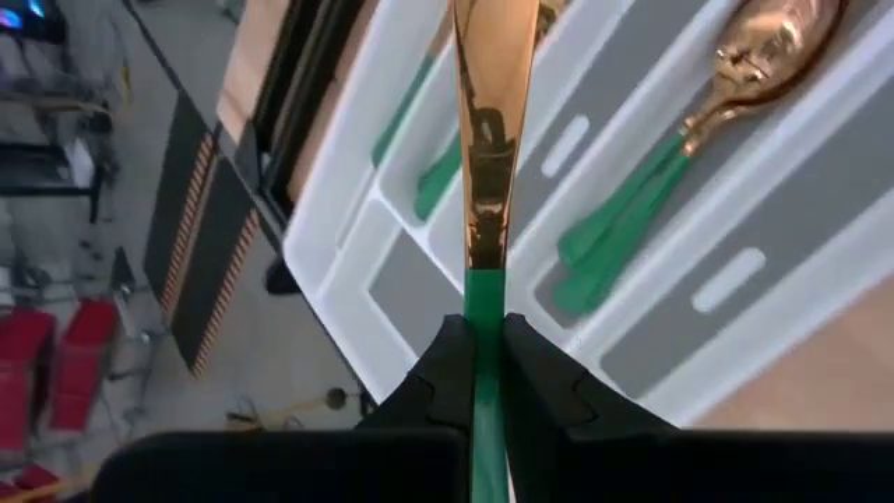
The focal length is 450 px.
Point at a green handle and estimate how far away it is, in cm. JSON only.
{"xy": [581, 236], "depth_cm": 26.9}
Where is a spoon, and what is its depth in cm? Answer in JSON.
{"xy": [777, 35], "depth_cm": 18.8}
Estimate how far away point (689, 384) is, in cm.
23.0
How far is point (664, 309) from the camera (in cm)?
25.1
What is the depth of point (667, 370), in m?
0.25
